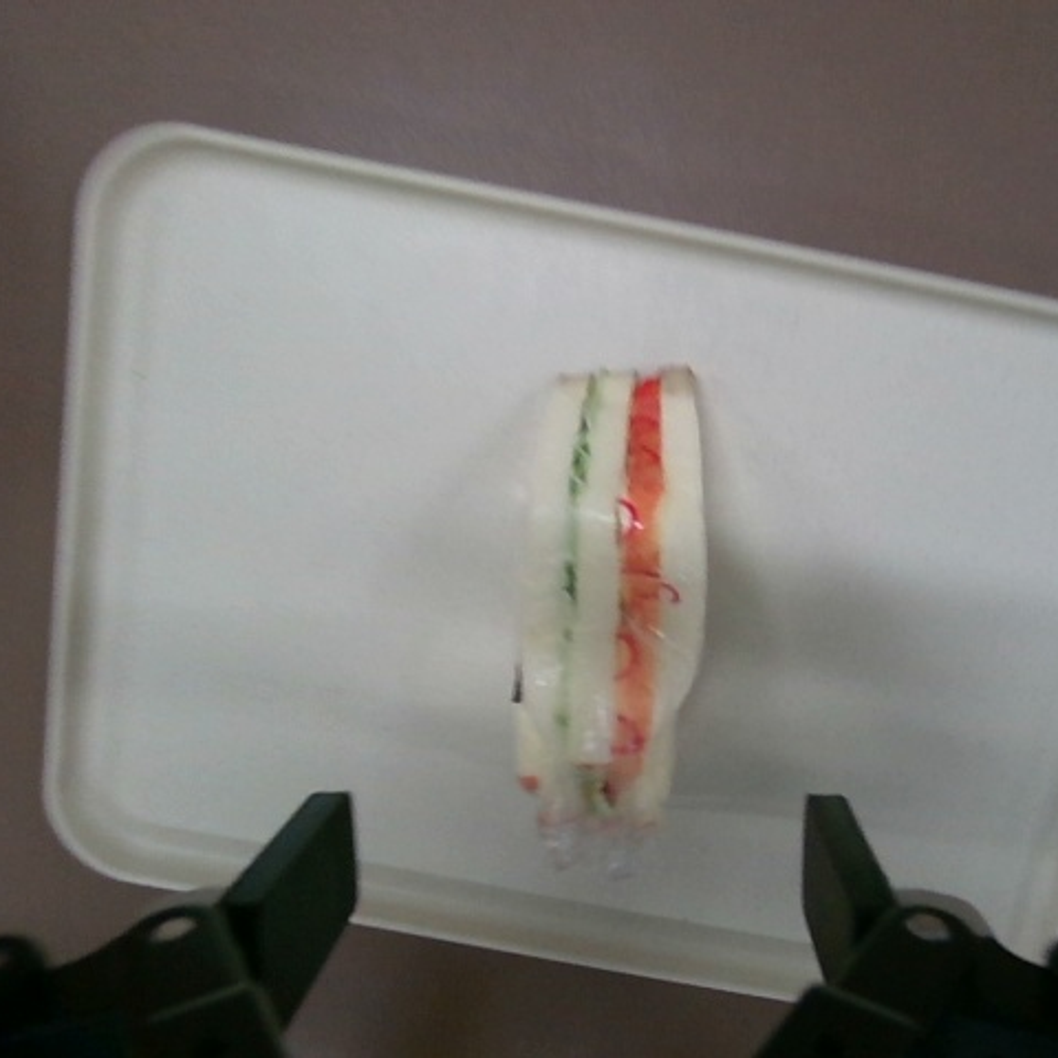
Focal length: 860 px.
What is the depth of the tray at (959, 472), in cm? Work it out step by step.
True span ≈ 27.0 cm
Edges: (527, 952), (671, 223)
Span in the image = √((671 − 527)² + (952 − 223)²) = 743 px
Distance from the camera = focal length × true span ÷ span in the image = 860 × 27.0 ÷ 743 = 31.3 cm
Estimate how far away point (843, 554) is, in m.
0.297
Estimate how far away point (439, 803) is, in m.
0.318
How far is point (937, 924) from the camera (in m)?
0.106
